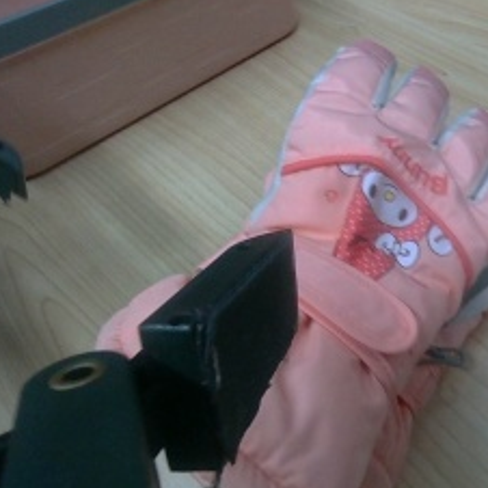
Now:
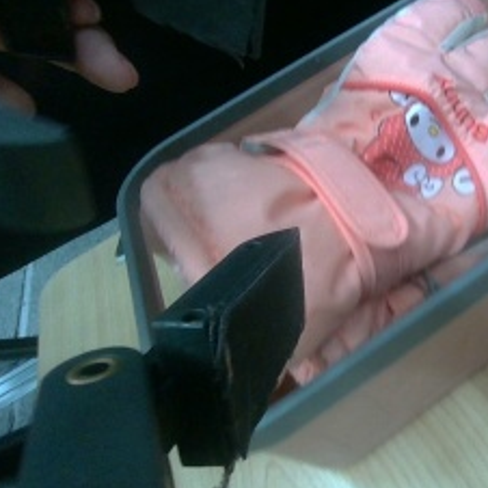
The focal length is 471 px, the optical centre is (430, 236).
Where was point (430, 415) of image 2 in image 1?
[106, 143]
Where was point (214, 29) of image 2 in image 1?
moved
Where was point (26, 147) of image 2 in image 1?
moved
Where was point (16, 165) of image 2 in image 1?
out of view
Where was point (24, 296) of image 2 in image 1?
out of view
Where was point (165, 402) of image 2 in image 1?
on the gripper
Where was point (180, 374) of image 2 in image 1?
on the gripper
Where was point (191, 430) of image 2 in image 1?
on the gripper
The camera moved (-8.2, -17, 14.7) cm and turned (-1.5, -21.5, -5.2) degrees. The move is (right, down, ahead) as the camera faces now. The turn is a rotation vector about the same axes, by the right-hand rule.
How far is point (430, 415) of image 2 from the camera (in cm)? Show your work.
Same point in image 1: (106, 143)
Lens distortion: small
Corrected for the turn = (106, 143) rotated by (1.5, 21.5, 5.2) degrees = (328, 128)
Shift in y = 128 − 415 = -287 px
Pixels from centre = 128 − 236 = -108 px
Depth = (focal length × move down − pixels from centre × move ahead) ÷ shift = (471 × (-17) − (-108) × 14.7) ÷ (-287) = (-8007 − (-1587.6)) ÷ (-287) = -6419.4 ÷ (-287) = 22.4 cm
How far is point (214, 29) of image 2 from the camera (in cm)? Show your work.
Same point in image 1: it moved, so can't triangulate
Estimated depth ≈ 14.9 cm
